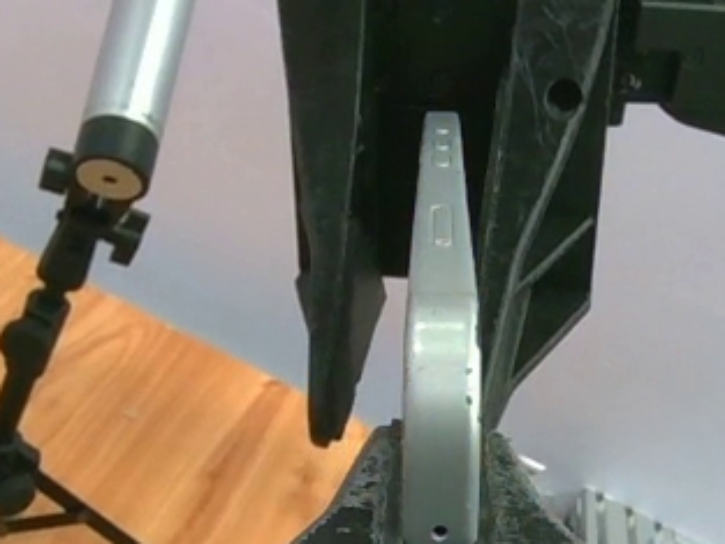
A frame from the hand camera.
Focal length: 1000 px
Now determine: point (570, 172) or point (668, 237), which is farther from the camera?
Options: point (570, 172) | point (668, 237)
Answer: point (668, 237)
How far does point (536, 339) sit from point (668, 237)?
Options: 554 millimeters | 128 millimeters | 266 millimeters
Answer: 554 millimeters
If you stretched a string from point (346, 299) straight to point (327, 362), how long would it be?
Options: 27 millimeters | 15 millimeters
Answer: 15 millimeters
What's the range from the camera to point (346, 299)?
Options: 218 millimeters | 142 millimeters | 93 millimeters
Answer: 218 millimeters
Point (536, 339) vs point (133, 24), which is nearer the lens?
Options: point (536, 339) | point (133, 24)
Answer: point (536, 339)
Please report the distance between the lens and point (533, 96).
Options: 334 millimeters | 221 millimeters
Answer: 221 millimeters
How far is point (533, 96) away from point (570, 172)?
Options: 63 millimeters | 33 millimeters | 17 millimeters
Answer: 33 millimeters
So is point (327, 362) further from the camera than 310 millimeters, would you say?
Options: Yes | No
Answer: No
